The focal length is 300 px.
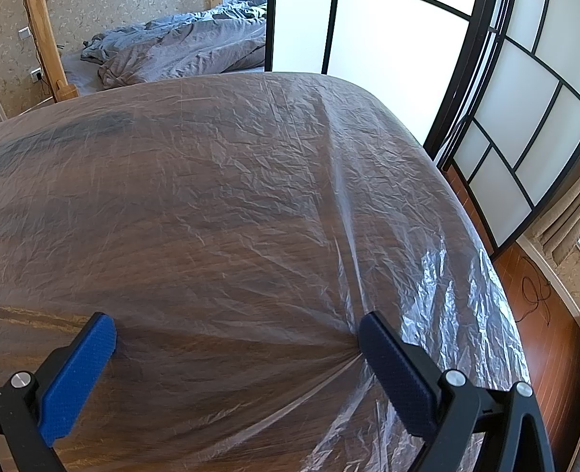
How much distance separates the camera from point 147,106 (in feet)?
0.635

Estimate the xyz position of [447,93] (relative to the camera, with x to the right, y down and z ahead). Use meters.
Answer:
(0.531, -0.452, 0.778)

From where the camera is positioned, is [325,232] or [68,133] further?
[68,133]

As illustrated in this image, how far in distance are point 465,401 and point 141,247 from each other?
140 mm

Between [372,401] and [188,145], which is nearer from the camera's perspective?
[372,401]

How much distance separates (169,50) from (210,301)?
1371 mm

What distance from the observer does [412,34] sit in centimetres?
70.2

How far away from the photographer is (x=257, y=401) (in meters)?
0.095

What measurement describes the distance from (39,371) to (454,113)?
1.093 m

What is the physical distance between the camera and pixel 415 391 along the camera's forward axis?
0.072m

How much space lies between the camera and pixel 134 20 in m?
1.732

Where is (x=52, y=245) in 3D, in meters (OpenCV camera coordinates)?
(-0.121, 0.005, 0.116)

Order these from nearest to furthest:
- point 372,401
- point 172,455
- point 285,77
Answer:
1. point 172,455
2. point 372,401
3. point 285,77

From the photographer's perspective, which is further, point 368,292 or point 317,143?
point 317,143

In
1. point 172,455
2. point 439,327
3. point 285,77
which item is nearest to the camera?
point 172,455

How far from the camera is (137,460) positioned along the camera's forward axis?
72mm

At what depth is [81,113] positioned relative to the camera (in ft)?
0.609

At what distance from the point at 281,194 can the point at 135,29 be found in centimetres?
218.8

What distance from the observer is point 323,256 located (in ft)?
0.443

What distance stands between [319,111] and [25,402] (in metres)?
0.234

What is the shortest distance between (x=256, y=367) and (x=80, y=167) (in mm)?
159

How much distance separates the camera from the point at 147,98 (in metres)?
0.201

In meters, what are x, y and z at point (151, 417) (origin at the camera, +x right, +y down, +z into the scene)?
(-0.048, 0.067, 0.084)
